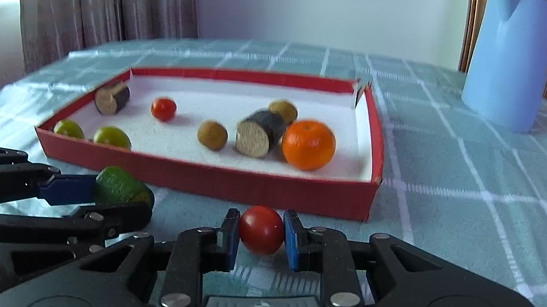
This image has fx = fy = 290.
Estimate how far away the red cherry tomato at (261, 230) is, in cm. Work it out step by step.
Real size ≈ 2.4 cm
Opposite edges: (261, 205), (261, 255)
Size in the image = 255 − 205 = 50 px
Depth = focal length × real size ÷ size in the image = 290 × 2.4 ÷ 50 = 13.9 cm
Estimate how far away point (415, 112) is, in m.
0.340
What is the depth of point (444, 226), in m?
0.175
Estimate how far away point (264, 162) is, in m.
0.242
